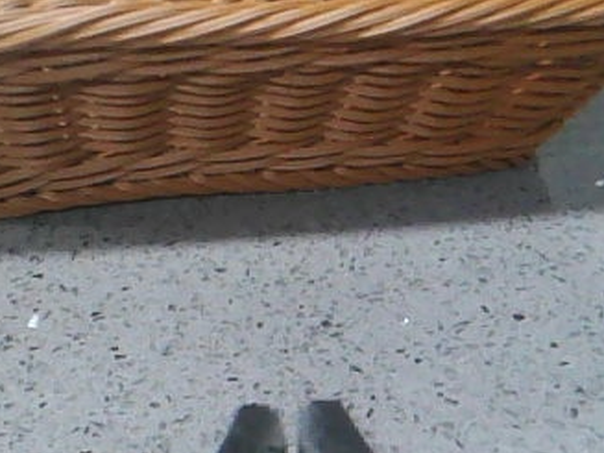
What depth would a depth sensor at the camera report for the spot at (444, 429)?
approx. 18.4 cm
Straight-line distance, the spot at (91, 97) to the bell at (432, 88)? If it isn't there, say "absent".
absent
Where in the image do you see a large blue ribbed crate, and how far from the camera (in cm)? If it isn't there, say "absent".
absent
